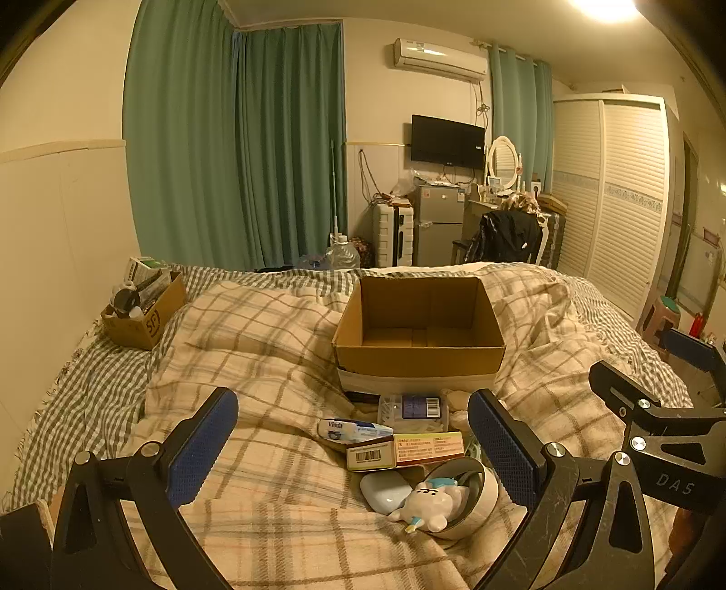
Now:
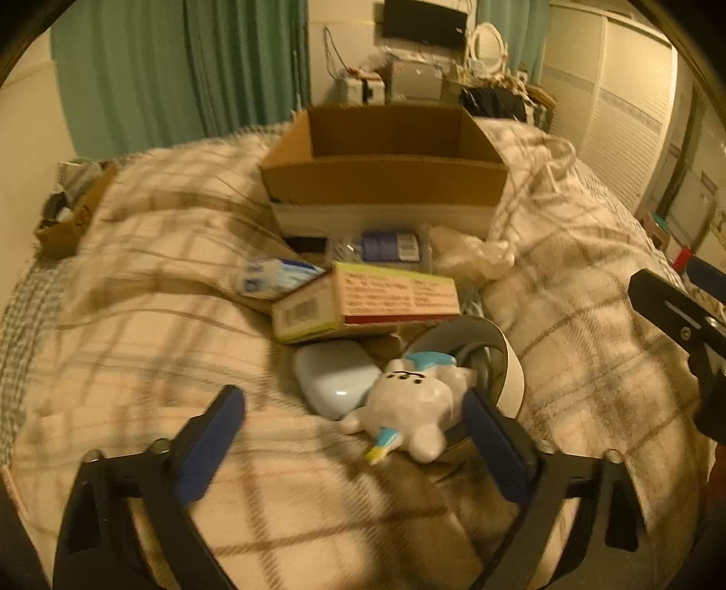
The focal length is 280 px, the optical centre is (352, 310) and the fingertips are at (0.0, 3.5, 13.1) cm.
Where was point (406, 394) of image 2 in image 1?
[427, 500]
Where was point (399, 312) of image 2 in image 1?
[426, 457]
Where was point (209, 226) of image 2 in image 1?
[290, 379]
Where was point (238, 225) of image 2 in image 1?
[311, 379]
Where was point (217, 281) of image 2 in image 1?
[309, 429]
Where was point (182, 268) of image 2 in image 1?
[281, 416]
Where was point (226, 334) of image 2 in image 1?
[318, 464]
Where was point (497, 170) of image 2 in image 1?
[498, 349]
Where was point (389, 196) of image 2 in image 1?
[422, 372]
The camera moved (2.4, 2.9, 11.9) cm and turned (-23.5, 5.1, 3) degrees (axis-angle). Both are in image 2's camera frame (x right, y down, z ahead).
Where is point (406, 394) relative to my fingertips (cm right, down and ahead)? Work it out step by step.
Same point in image 1: (427, 500)
Lens distortion: too large to triangulate
Depth by eye ≈ 11.8 cm
Right of the camera ≈ 2.4 cm
Down from the camera ≈ 3.7 cm
Offset = (right, down, depth) - fingertips = (2.4, 3.7, 11.8) - (0.0, 3.5, 13.1) = (2.4, 0.2, -1.3) cm
Between the fingers? maybe
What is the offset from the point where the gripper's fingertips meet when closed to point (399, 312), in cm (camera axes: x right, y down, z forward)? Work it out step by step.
Same point in image 1: (426, 457)
Lens distortion: too large to triangulate
Depth by eye ≈ 14.3 cm
Right of the camera = (x - centre x) · depth / focal length = (399 - 352) · 14.3 / 280 = 2.4 cm
Down from the camera = (y - centre y) · depth / focal length = (312 - 310) · 14.3 / 280 = 0.1 cm
Offset = (right, down, depth) - fingertips = (2.4, 0.1, 14.3) - (0.0, 3.5, 13.1) = (2.4, -3.4, 1.2) cm
Between the fingers? no
